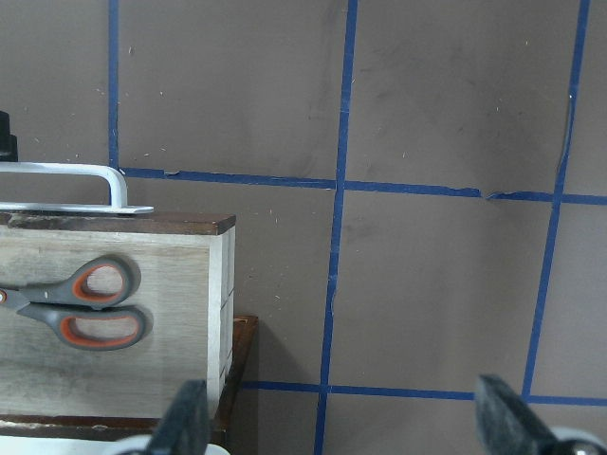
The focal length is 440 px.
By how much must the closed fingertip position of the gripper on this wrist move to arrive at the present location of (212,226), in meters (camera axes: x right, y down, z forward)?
(-0.076, -0.060, 0.144)

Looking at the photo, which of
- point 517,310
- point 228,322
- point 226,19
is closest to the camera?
point 228,322

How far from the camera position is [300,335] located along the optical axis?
0.501 m

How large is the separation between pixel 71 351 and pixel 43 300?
44mm

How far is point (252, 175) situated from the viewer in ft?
1.544

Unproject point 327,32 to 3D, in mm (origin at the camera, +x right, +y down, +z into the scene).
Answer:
(23, -199, 446)

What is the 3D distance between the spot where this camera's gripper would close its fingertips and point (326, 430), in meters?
0.403

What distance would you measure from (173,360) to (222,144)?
0.231 meters

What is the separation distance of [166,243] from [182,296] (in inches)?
1.64

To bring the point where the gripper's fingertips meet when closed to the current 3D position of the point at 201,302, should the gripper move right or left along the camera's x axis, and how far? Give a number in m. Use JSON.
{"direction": "left", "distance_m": 0.088}

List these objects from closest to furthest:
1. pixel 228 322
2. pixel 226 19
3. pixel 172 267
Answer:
1. pixel 172 267
2. pixel 228 322
3. pixel 226 19

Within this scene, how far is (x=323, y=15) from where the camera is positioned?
44.4 cm

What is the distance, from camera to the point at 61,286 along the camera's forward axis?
0.316 m

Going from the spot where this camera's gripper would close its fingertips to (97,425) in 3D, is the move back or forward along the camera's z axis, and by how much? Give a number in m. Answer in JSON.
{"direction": "forward", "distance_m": 0.131}

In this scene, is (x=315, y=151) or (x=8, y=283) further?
(x=315, y=151)

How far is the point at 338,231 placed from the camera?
1.577ft

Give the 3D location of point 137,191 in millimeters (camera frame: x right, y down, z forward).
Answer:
(-180, -41, 473)

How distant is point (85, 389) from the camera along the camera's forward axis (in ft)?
1.097

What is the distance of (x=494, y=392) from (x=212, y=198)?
387mm

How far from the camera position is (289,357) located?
0.505m

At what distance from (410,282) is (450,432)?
19.2cm

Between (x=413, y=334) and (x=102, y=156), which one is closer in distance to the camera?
(x=102, y=156)

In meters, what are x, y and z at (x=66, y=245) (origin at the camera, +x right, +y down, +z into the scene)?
(-0.168, 0.011, 0.311)

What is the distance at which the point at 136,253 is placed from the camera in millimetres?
314

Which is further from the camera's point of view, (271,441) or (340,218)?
(271,441)

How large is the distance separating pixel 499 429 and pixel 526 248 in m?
0.405

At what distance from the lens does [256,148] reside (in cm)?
46.5
